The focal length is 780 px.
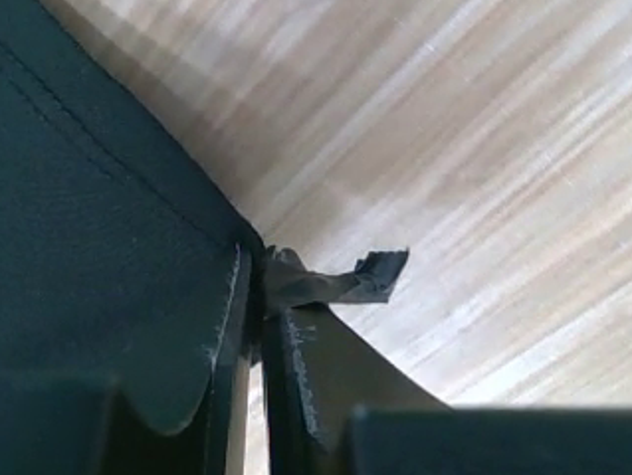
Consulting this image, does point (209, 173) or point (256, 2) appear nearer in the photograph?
point (256, 2)

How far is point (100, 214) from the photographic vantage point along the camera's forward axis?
177mm

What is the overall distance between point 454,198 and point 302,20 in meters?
0.047

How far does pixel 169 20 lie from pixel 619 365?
11.7 cm

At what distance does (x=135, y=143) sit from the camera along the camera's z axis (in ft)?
0.550

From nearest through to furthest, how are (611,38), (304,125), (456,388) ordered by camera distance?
(611,38)
(304,125)
(456,388)

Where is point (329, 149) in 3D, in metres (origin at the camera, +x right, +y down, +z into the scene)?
(0.003, -0.018, 0.160)

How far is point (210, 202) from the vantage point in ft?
0.555

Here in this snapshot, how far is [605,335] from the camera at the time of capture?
0.164m

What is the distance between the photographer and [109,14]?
0.159m

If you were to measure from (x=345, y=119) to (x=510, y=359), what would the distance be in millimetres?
64

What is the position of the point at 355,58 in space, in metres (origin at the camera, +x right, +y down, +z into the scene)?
(0.008, -0.035, 0.150)

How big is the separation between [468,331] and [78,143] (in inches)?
3.77

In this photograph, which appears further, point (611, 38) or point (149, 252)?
point (149, 252)

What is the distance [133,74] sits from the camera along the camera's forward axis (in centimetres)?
16.4

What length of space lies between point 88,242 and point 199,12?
6.2cm

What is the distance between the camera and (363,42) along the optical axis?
14.8 centimetres

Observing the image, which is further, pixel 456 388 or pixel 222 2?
pixel 456 388

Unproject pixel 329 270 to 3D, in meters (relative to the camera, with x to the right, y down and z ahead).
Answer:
(0.003, 0.007, 0.173)

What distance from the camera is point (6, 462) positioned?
0.035 metres

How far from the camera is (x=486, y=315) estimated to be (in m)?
0.169

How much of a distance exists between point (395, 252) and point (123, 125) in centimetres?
6.5

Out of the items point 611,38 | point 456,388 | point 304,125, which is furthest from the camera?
point 456,388
